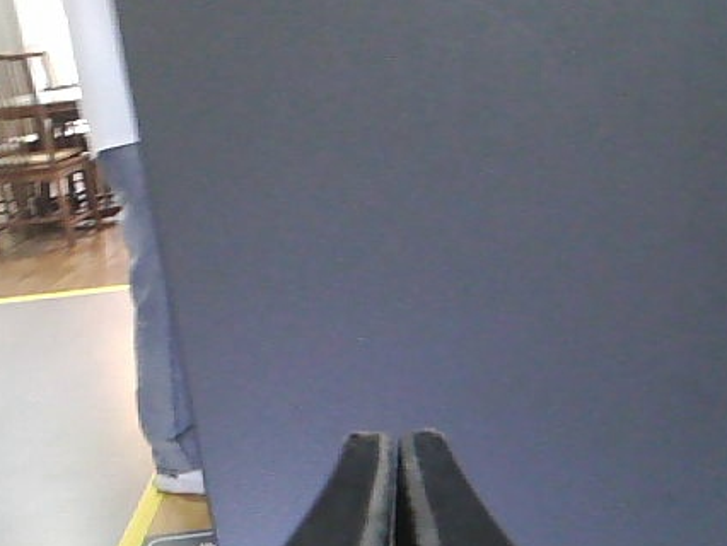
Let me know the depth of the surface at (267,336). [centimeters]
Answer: 54.9 cm
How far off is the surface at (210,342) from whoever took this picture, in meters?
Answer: 0.552 m
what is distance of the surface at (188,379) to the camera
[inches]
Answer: 22.1 in
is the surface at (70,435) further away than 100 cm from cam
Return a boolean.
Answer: True
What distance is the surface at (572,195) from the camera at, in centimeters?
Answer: 51.2 cm
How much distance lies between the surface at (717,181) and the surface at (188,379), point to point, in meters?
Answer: 0.355 m
